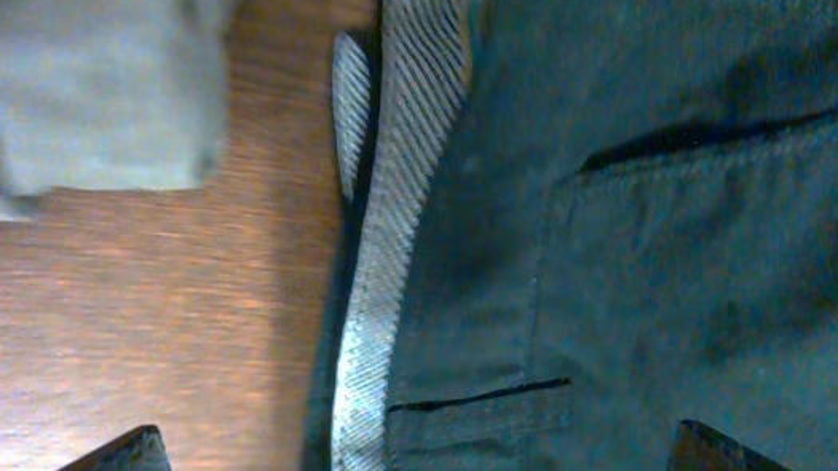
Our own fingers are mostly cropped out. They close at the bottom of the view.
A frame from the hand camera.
claw tip to the pale waistband at pixel (396, 267) distance (centimeters): 6
